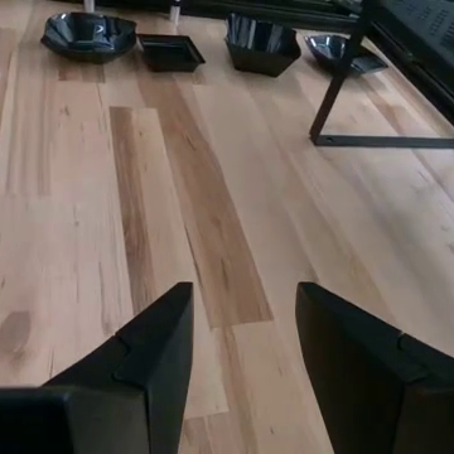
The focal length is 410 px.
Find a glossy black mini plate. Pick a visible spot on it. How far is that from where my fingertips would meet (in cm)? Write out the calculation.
Where the fingertips would meet: pixel (256, 303), depth ~ 10.9 cm
Glossy black mini plate: pixel (172, 56), depth ~ 44.3 cm
Ahead = object depth - fingertip depth = 44.3 - 10.9 = 33.4 cm
Right of the fingertips ~ -5.8 cm
Down from the fingertips ~ -20.8 cm
Distance = sqrt(ahead**2 + right**2 + down**2) = sqrt(33.4**2 + (-5.8)**2 + (-20.8)**2) = 39.8 cm
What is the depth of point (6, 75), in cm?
37.7
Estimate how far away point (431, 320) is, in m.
0.293
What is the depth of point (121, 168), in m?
0.328
